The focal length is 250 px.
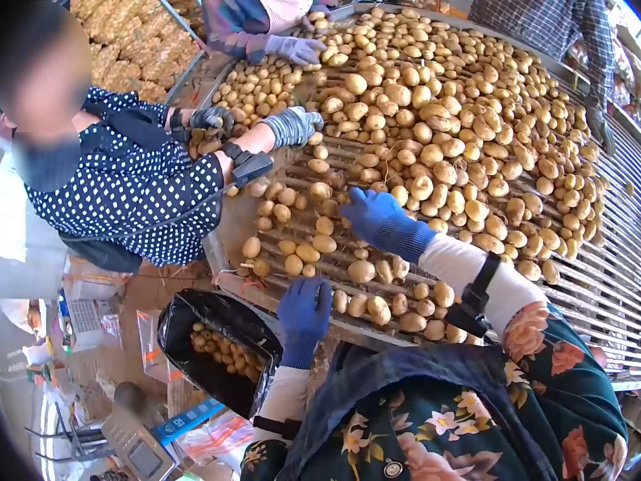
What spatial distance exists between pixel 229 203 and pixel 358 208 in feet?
1.117

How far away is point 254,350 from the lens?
0.608 m

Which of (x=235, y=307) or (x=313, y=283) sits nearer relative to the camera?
(x=313, y=283)

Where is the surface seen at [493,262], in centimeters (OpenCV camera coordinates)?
(21.9, 2.7, 25.5)

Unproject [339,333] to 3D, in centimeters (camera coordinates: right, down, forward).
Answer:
(3.2, 16.2, 40.8)

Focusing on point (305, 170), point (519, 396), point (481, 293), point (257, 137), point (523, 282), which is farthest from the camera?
point (305, 170)

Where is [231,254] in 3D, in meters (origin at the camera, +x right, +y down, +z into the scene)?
(-0.210, 0.032, 0.553)

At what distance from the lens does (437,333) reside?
0.384 metres

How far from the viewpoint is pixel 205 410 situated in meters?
0.669

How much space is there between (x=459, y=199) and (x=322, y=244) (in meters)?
0.275

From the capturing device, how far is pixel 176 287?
150.8 cm

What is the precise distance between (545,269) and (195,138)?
955mm

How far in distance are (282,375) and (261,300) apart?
152 mm

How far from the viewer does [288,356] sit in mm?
395

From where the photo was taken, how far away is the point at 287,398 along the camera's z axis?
1.056ft

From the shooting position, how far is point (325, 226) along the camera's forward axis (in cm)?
47.6

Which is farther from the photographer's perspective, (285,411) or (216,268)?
(216,268)

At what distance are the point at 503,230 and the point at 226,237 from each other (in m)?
0.609

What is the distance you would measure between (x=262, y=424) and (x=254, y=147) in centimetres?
45.9

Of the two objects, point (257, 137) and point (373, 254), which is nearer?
point (257, 137)

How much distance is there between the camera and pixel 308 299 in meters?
0.400

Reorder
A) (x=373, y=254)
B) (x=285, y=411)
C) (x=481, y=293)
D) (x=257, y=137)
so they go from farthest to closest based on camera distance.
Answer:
1. (x=373, y=254)
2. (x=257, y=137)
3. (x=285, y=411)
4. (x=481, y=293)

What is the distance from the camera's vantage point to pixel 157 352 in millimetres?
877
